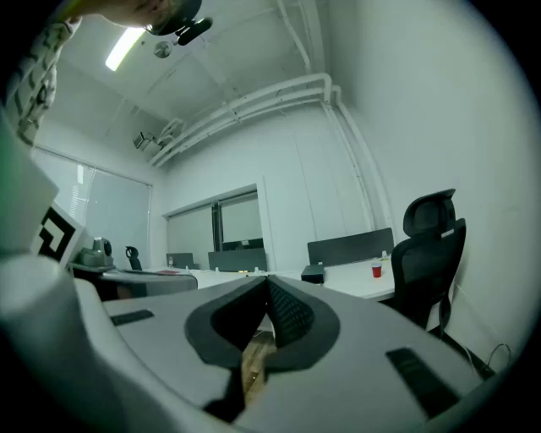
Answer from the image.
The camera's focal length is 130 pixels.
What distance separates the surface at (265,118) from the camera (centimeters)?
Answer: Maybe 167.3 cm.
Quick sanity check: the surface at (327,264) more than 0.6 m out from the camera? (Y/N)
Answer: Y
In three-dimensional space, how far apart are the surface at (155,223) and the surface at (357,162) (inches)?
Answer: About 136.5 in, straight-line.
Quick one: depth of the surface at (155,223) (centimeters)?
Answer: About 206.9 cm.
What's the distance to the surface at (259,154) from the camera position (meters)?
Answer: 1.600 m.
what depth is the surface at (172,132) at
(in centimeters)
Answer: Maybe 181.1 cm.
